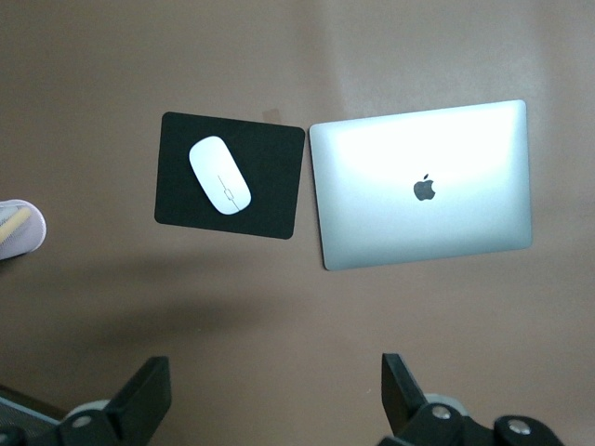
> At what distance from the camera does point x=208, y=54 appear (inches)?
about 19.7 in
> At what distance from the camera does point x=134, y=177 appear (inches)?
about 20.6 in
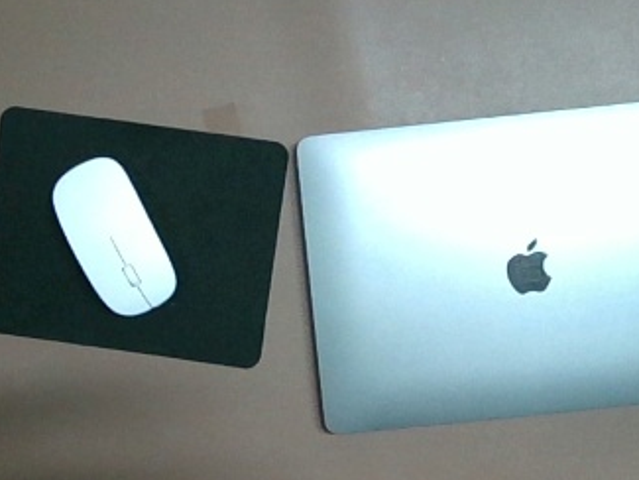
> At what distance from the camera does point x=4, y=355 appear (inches)?
about 21.1 in
> At what distance from the camera does point x=107, y=63 appear (inches)?
about 21.2 in
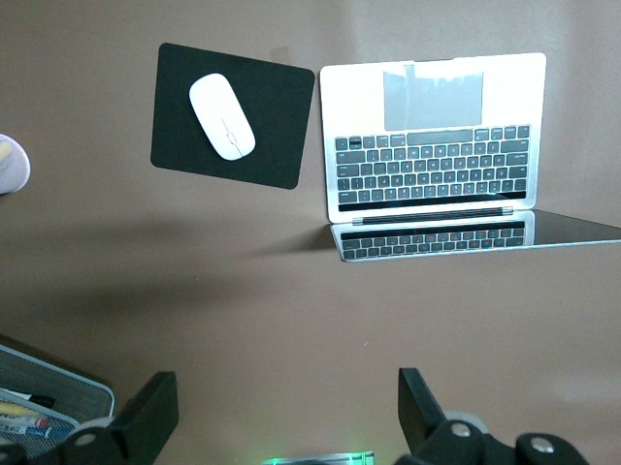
> At what distance from the camera does point x=236, y=346 appear (inches)?
about 23.2 in
> At what distance from the camera does point x=547, y=20 appear (inches)?
about 19.3 in
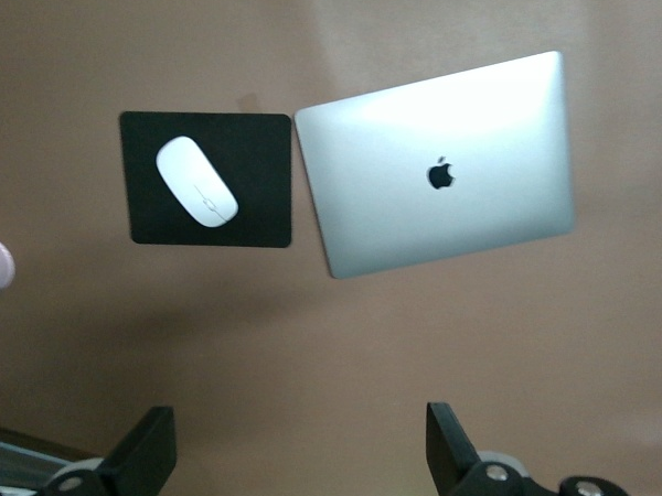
> At what distance from the camera does point x=192, y=219 appear (inches)?
about 21.0 in
> At what distance from the camera does point x=182, y=32 appear (inches)?
about 18.9 in
